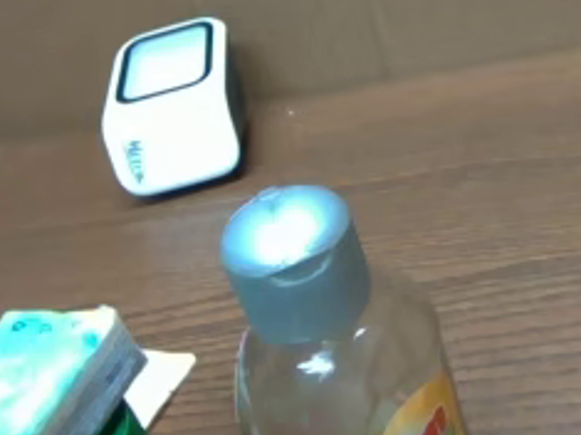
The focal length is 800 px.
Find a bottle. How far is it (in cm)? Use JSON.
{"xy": [347, 404], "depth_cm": 18.5}
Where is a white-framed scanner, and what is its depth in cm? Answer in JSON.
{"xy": [176, 100], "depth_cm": 55.2}
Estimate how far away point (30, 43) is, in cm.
71.6
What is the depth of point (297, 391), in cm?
18.5
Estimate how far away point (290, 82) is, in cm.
68.1
